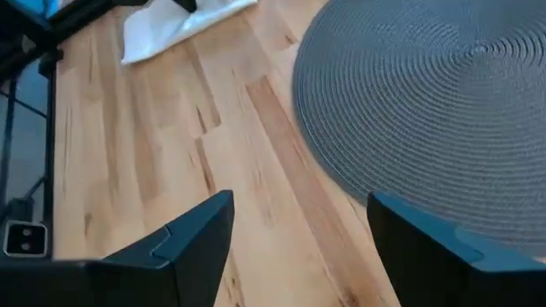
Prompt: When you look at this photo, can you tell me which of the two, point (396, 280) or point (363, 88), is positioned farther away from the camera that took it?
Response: point (363, 88)

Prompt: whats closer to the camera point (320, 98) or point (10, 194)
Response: point (320, 98)

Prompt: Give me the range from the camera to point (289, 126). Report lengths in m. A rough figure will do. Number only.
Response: 0.32

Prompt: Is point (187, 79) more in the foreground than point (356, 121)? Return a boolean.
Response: false

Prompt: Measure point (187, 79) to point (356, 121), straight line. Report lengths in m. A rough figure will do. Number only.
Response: 0.25

